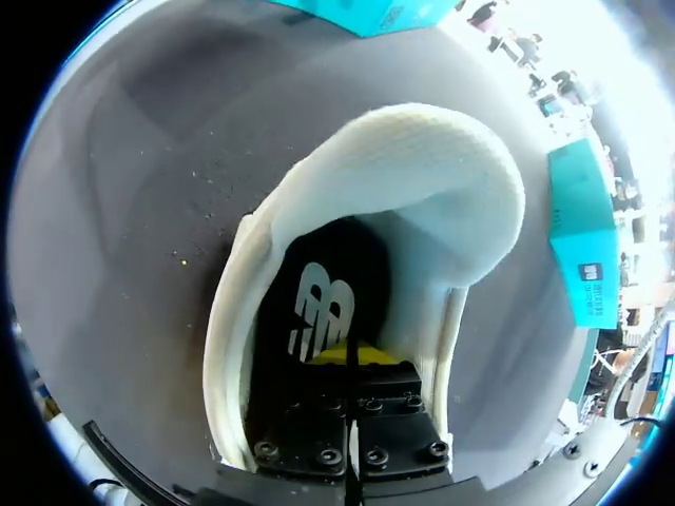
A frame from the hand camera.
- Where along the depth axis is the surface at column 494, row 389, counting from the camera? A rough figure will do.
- ~19 centimeters
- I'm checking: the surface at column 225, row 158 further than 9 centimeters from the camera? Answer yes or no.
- yes
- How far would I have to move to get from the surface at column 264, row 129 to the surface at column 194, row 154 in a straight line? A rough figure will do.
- ~5 centimeters
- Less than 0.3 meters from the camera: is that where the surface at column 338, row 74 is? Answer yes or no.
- yes
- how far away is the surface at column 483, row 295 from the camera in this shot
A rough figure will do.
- ~19 centimeters
